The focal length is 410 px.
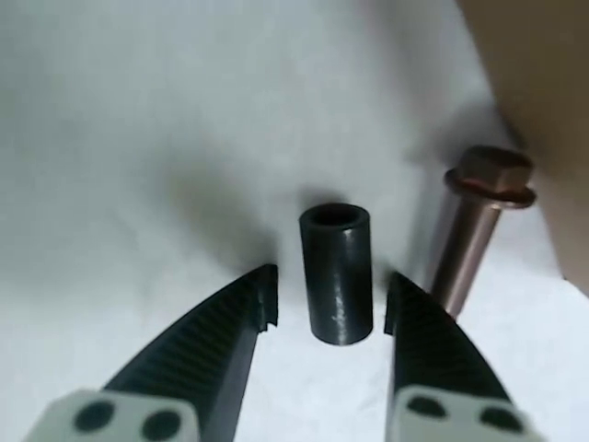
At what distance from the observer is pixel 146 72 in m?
0.10

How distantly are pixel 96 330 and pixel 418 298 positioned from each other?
0.321 feet

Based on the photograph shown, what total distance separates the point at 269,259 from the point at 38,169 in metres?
0.07

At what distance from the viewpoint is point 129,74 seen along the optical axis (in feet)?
0.33

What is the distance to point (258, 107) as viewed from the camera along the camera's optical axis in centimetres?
10.4

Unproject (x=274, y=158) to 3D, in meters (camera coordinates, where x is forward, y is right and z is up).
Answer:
(0.110, -0.007, 0.017)

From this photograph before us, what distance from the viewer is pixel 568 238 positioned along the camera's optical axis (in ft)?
0.37

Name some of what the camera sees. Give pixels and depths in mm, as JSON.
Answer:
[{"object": "black sleeve", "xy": [338, 273], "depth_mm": 113}, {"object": "cardboard box wall", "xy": [542, 110], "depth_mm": 93}, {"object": "copper bolt", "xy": [479, 221], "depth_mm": 108}]

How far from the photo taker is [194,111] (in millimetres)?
104

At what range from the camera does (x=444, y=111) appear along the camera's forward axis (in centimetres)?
10.6

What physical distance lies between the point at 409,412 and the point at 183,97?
0.09 m

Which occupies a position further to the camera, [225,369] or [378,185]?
[378,185]

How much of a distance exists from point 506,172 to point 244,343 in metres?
0.08

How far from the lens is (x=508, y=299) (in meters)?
0.13

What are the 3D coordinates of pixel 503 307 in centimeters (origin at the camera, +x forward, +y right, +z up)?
(13.1, 6.3, -2.7)

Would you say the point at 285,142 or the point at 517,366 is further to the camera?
the point at 517,366

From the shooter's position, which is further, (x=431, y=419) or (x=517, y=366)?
(x=517, y=366)

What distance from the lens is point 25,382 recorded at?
0.446ft
